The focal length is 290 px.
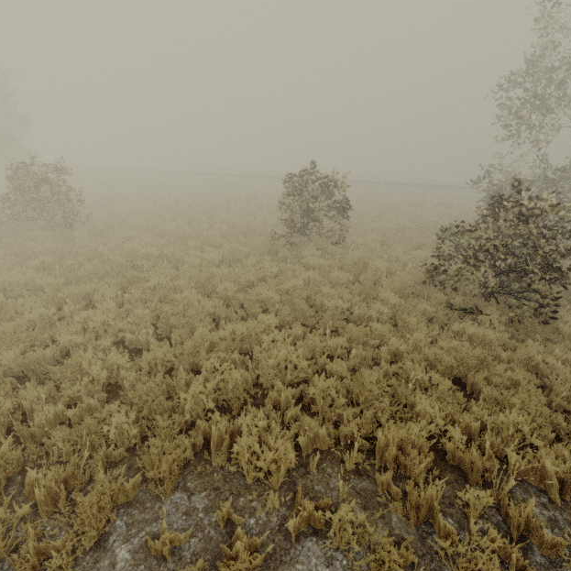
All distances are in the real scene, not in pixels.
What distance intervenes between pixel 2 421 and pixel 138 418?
1624 mm

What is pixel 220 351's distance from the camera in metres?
5.56

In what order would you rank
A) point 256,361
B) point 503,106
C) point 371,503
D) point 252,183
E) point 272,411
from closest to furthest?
1. point 371,503
2. point 272,411
3. point 256,361
4. point 503,106
5. point 252,183

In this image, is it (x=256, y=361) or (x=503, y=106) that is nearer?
(x=256, y=361)

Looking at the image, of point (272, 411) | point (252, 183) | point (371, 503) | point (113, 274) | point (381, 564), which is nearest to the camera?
point (381, 564)

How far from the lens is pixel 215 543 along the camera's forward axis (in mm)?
2906

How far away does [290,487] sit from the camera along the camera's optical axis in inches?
138

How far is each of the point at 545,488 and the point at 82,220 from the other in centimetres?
1686

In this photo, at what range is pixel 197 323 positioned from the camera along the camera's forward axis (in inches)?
233

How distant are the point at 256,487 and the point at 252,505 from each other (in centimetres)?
23

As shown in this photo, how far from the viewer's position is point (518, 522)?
9.93ft

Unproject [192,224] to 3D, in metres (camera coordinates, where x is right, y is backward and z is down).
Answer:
(-4.74, -14.83, -3.11)

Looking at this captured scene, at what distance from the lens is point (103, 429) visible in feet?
12.7

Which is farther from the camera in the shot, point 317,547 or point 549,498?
point 549,498

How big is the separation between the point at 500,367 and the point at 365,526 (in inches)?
142

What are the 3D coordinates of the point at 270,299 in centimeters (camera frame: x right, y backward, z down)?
(-37, -726, 34)

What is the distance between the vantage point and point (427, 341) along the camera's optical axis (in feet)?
19.5

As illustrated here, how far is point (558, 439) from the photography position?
4.45 meters

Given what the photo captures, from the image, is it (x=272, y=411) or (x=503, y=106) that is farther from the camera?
(x=503, y=106)

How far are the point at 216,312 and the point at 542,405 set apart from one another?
19.4ft

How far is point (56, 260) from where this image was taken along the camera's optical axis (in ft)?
30.3

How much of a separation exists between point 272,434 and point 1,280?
7.92 m
